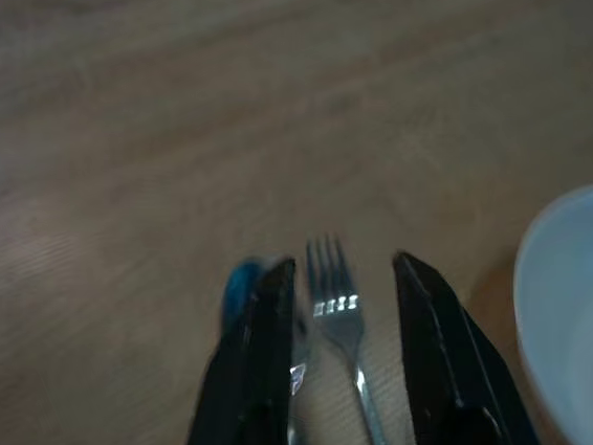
From where the picture was taken, the spot at (163, 173) is about two hundred forty-three millimetres away.
From the look of it, the spot at (488, 241) is two hundred twenty-one millimetres from the camera.
The depth of the spot at (579, 90) exceeds that of the spot at (352, 441) by one hundred eighteen millimetres.
